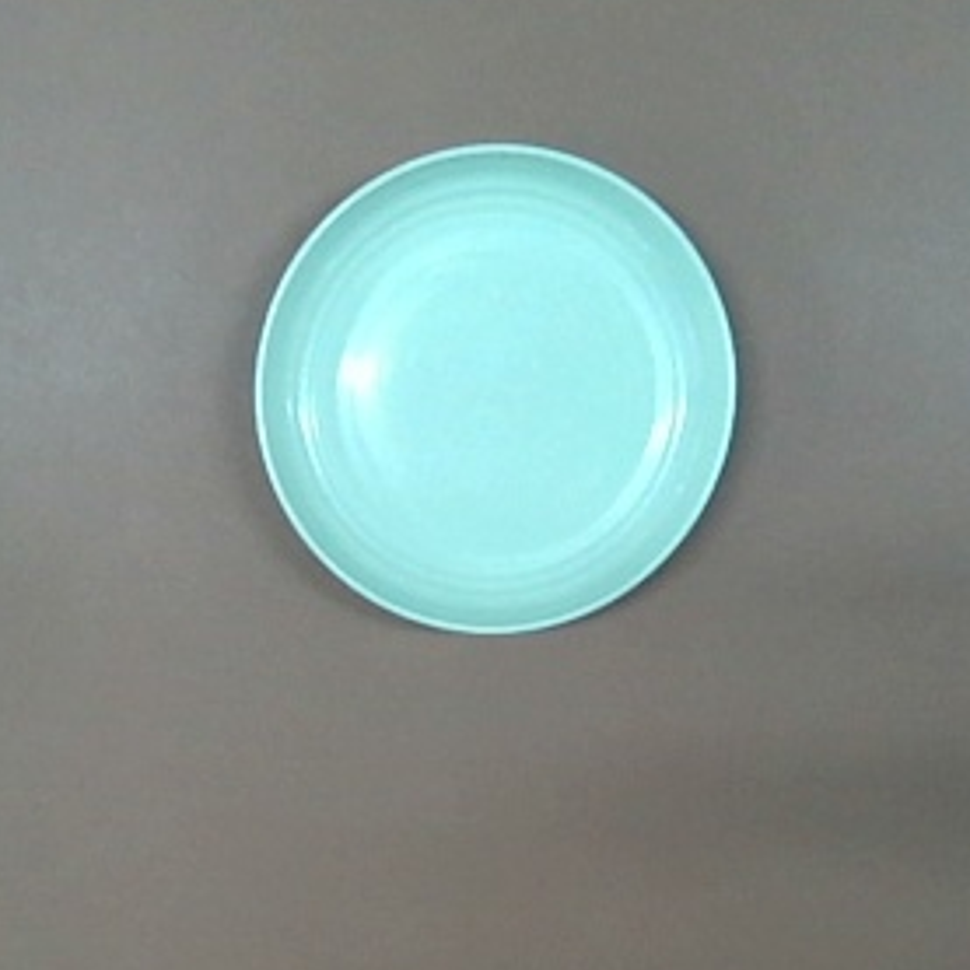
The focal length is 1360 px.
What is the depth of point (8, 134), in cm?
57.2
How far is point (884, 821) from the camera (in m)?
0.614
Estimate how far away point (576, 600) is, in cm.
58.3
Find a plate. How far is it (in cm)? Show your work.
Location: (499, 351)
Opposite edges: (497, 145), (497, 632)
Apparent span = 632 - 145 = 487 px
Real span ~ 20.0 cm
Distance from the camera = focal length * real span / apparent span = 1360 * 20.0 / 487 = 55.9 cm
